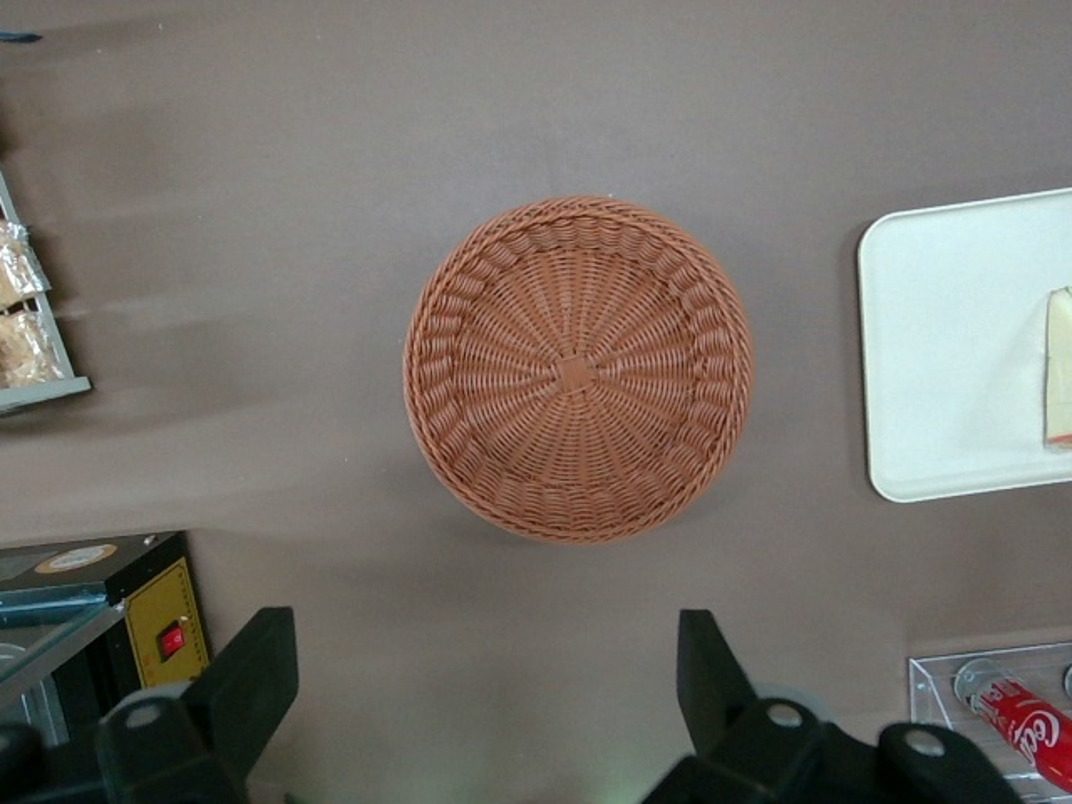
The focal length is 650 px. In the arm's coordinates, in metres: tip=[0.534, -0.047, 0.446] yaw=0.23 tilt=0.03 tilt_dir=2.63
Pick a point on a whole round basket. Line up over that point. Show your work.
Whole round basket: at (578, 347)
Going straight down, the gripper lands at: (536, 400)
Offset right in the picture: about 0.039 m
Offset up in the picture: about 0.046 m
Picture right, in the arm's axes = (cos(yaw), sin(yaw)) = (cos(0.23), sin(0.23)) = (0.974, 0.228)
Picture up, in the arm's axes = (-sin(yaw), cos(yaw)) = (-0.228, 0.974)
Move = offset right * picture right + offset up * picture up = 0.039 * (0.974, 0.228) + 0.046 * (-0.228, 0.974) = (0.027, 0.054) m
Goal = tip + move = (0.534, -0.047) + (0.027, 0.054) = (0.561, 0.007) m
Distance to move = sqrt(0.027^2 + 0.054^2) = 0.060 m
Already lined up (within 0.02 m)? 0.060 >= 0.02, so no
